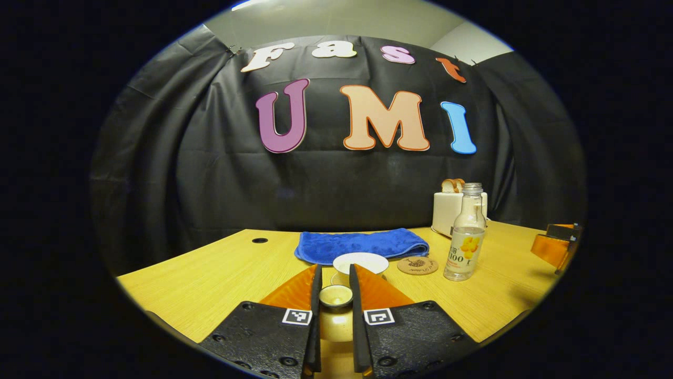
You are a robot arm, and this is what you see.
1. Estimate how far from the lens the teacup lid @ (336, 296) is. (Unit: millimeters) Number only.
101
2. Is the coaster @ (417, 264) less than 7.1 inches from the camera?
No.
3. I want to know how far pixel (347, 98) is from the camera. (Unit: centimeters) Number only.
56.6
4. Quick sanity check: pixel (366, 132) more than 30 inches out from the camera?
No.
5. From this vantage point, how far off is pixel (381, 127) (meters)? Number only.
0.563
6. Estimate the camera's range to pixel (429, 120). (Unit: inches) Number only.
22.3
